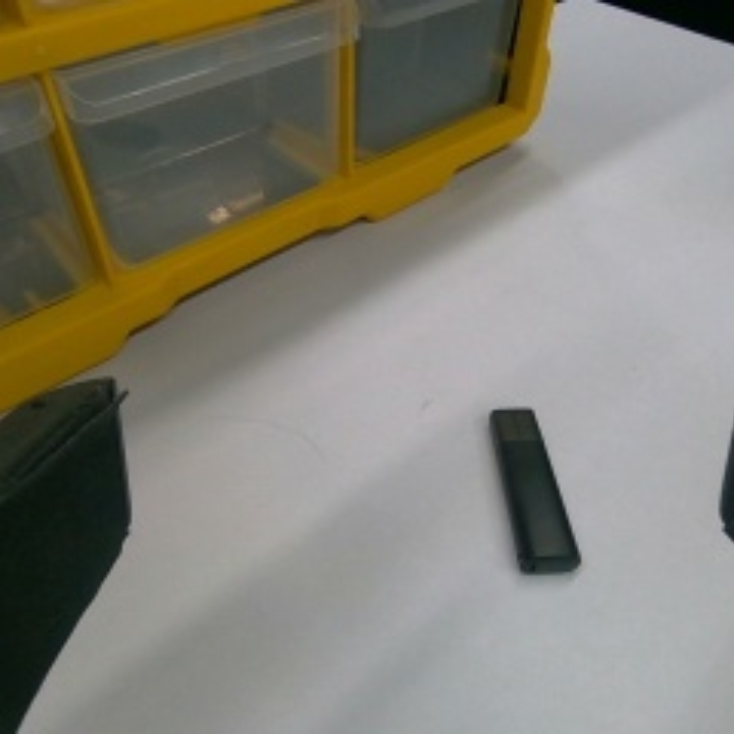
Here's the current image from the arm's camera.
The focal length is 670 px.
How wide does the stick measure? Tell me briefly. Around 0.7 inches, I'd say.
Work out how far the stick is from the camera's viewpoint. Tell me briefly. 8.4 inches.
